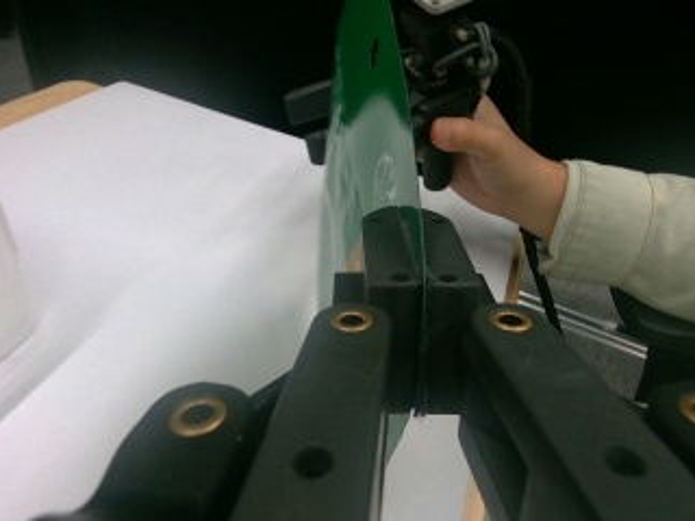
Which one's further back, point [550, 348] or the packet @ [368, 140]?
The packet @ [368, 140] is further away.
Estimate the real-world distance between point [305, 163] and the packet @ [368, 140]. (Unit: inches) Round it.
About 15 inches apart.
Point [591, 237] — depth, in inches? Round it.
14 inches from the camera.
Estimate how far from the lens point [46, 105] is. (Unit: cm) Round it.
Roughly 56 centimeters from the viewpoint.
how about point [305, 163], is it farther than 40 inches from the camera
no
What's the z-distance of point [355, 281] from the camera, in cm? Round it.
That's 10 centimeters.
